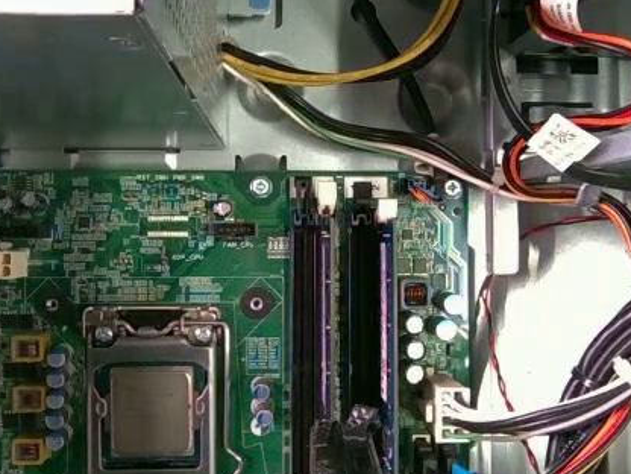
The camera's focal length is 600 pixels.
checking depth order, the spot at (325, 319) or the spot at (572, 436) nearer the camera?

It looks like the spot at (572, 436) is nearer.

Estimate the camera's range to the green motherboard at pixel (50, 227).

It's roughly 8.7 in from the lens.

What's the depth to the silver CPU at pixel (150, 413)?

It's roughly 8.6 in from the lens.

